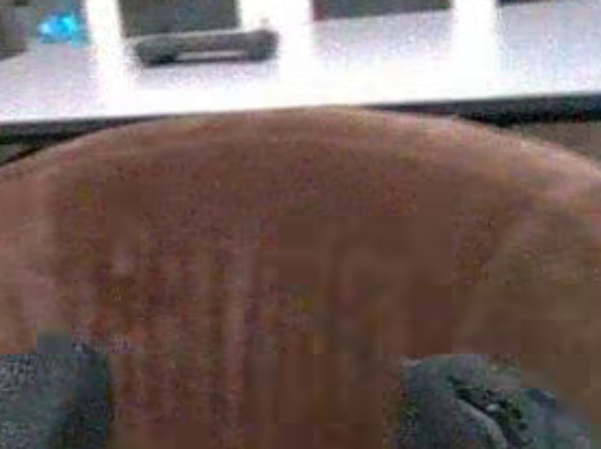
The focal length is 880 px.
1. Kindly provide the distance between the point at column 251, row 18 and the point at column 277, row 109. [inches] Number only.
27.8
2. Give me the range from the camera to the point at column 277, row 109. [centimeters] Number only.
82.4
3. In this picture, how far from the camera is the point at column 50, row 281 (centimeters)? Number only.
77.5
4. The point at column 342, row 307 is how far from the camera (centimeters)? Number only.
68.6
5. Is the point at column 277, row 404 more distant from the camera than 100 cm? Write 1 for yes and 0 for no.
0
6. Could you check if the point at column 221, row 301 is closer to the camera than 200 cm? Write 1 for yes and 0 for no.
1
